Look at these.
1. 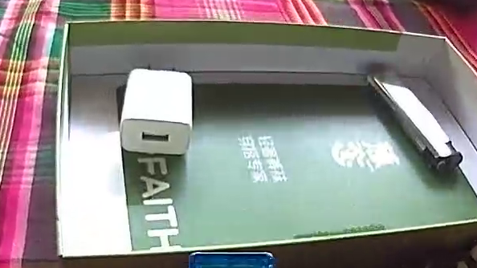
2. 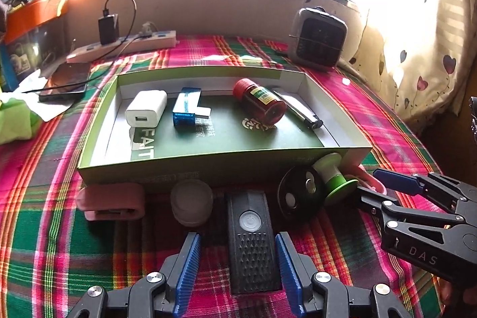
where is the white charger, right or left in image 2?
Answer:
Left.
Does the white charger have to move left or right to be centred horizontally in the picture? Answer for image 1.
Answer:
Right.
